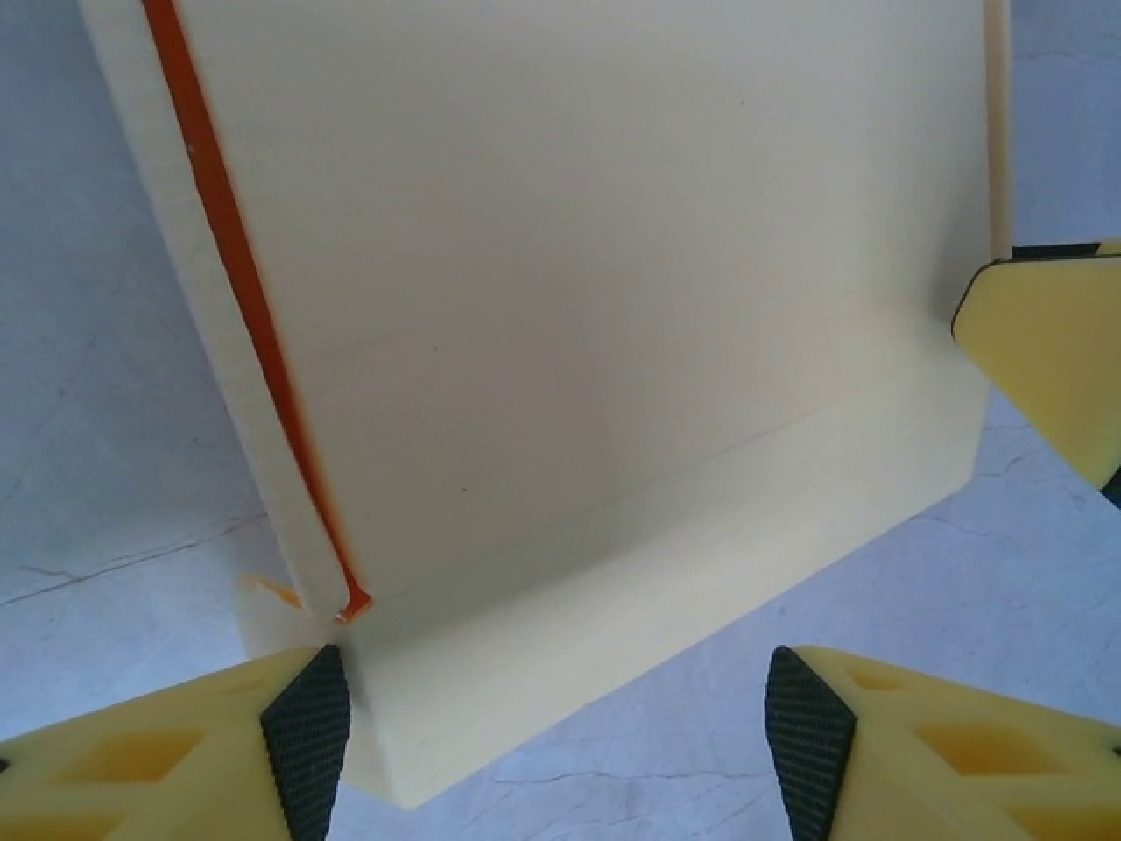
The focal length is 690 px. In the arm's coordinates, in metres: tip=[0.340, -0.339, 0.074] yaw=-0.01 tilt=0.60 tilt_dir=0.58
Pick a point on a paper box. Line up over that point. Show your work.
Paper box: pixel (596, 263)
Going straight down, the gripper lands at: (514, 647)
Gap right in the picture ≈ 0.011 m
Gap up in the picture ≈ 0.056 m
Picture right, in the arm's axes = (cos(yaw), sin(yaw)) = (cos(-0.01), sin(-0.01)) = (1.000, -0.010)
Picture up, in the arm's axes = (-sin(yaw), cos(yaw)) = (0.010, 1.000)
Move = gap right × picture right + gap up × picture up = 0.011 × (1.000, -0.010) + 0.056 × (0.010, 1.000) = (0.012, 0.056) m
Target = tip + move = (0.340, -0.339) + (0.012, 0.056) = (0.352, -0.283) m
Distance to move = √(0.012² + 0.056²) = 0.057 m
Already lined up (within 0.02 m)? 0.057 ≥ 0.02, so no
